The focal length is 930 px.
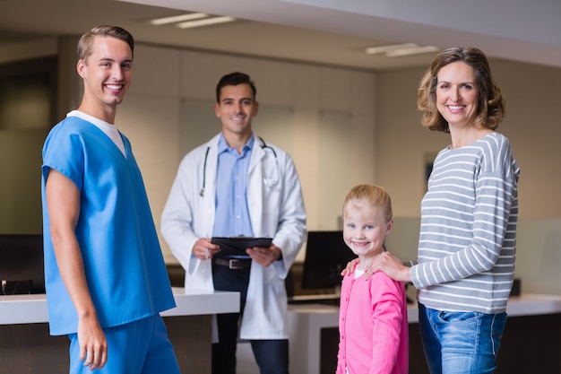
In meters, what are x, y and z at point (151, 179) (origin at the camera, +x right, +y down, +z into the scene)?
(-1.14, -0.06, 8.24)

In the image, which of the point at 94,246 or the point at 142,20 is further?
the point at 142,20

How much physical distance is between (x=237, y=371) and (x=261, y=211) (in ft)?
4.26

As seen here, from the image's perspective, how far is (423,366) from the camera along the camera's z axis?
5.67 metres

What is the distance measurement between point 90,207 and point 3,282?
1929 millimetres

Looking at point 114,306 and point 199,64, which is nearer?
point 114,306

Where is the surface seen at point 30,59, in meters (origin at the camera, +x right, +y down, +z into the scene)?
(-2.28, -1.16, 8.46)

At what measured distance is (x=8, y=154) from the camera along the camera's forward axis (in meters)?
8.29

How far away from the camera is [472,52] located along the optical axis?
246 centimetres

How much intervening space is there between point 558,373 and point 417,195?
346cm

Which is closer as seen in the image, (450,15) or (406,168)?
(450,15)

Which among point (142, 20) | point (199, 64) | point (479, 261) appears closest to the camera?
point (479, 261)

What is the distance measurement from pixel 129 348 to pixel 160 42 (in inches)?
242

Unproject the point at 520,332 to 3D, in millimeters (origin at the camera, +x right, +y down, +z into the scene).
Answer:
(1599, 968, 6176)

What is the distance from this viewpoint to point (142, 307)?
244 cm

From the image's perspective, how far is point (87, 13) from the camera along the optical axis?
6945 millimetres

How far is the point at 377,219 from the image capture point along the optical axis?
261 cm

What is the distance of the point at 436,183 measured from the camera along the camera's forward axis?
2.45 m

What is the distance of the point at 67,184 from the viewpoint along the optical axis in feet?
7.67

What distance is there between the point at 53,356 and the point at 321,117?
20.3 ft

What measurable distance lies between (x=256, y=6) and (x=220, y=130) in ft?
15.5

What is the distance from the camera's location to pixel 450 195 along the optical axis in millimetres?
2395

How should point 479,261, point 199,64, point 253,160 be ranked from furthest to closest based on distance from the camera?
point 199,64, point 253,160, point 479,261
